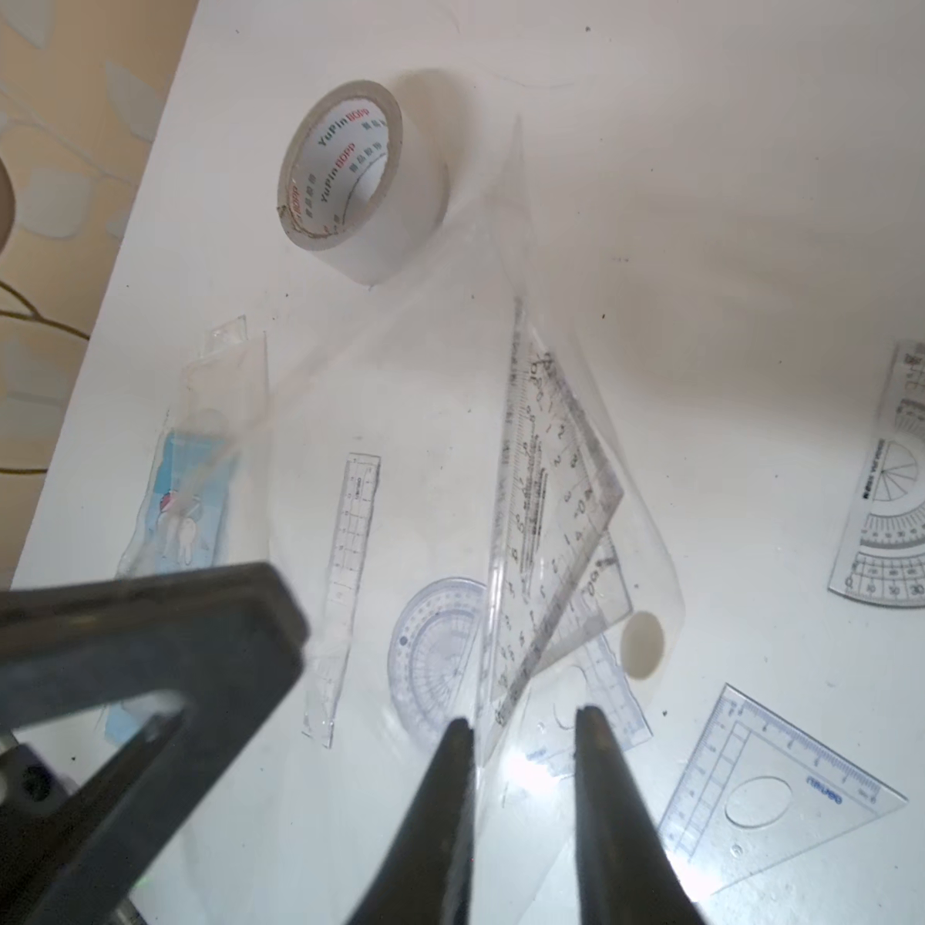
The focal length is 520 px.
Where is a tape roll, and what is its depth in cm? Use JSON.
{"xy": [369, 220], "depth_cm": 28.4}
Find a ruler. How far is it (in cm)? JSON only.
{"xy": [358, 483], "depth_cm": 32.0}
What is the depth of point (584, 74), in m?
0.289
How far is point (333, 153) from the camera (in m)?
0.330
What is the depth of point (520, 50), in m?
0.311
